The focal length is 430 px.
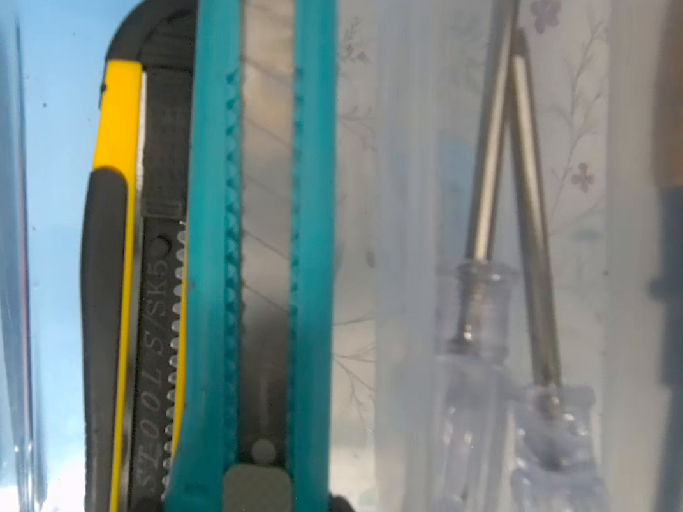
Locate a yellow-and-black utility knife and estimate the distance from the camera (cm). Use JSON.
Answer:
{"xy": [110, 234], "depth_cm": 9.3}

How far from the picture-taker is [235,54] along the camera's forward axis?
0.078m

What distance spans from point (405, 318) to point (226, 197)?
0.158 m

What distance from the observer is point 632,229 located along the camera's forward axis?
0.264 m

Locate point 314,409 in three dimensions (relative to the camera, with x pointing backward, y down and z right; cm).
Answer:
(-7.7, 2.6, -0.6)

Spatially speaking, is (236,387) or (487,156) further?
(487,156)

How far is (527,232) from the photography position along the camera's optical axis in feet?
0.798

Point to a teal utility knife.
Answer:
(250, 234)

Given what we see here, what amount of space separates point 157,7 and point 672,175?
27.4cm

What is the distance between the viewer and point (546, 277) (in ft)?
0.809

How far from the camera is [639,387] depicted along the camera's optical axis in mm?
265

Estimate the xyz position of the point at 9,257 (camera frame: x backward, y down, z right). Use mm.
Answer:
(-155, 0, -140)

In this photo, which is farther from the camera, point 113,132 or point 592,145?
point 592,145

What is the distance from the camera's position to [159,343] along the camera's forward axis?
0.100 m

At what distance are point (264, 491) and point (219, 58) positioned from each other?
0.241ft

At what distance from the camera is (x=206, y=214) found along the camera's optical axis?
2.94 inches

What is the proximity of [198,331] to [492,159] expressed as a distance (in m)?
0.198

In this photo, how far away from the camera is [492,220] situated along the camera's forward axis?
0.236m

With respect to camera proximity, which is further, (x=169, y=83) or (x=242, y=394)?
(x=169, y=83)
